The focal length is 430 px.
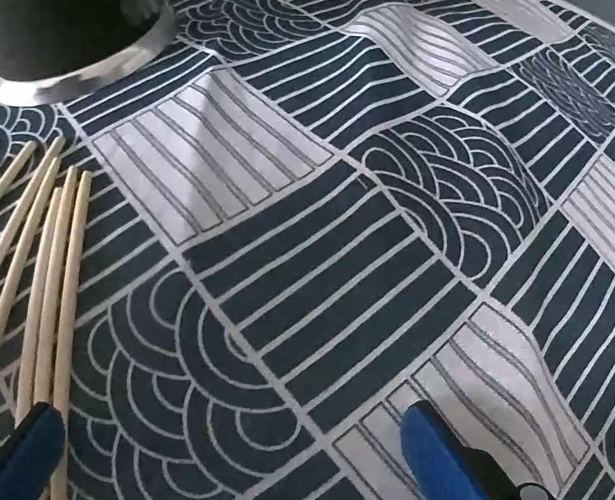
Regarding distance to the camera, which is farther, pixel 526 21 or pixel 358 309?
pixel 526 21

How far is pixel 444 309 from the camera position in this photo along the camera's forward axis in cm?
13.9

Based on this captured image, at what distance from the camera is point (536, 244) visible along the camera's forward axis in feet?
0.521

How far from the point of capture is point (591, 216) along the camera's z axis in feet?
0.569

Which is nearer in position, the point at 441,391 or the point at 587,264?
the point at 441,391

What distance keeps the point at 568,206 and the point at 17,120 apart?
26.6cm

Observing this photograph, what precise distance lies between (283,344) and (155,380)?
0.040 m

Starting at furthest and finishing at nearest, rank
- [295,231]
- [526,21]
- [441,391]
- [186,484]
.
[526,21] → [295,231] → [441,391] → [186,484]

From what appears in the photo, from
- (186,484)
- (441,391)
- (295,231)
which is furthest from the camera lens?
(295,231)

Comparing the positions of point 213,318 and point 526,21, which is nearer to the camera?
point 213,318

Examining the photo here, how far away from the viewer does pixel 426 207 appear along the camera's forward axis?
6.32 inches

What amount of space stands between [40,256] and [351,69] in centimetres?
16.4

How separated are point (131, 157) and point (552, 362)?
179 mm

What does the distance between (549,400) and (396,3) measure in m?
0.244

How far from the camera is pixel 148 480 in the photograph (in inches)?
3.99

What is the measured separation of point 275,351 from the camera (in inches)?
4.96

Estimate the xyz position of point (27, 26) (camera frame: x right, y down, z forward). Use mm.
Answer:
(-120, -107, 144)

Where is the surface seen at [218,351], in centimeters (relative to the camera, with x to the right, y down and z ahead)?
(-2.6, 3.0, 12.4)

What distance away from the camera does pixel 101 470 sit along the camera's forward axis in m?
0.100

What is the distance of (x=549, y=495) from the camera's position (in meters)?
0.068

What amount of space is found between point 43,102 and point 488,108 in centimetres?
22.3

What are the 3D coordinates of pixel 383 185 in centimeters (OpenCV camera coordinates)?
(3.0, -2.5, 16.3)

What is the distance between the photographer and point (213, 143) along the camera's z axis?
166 millimetres
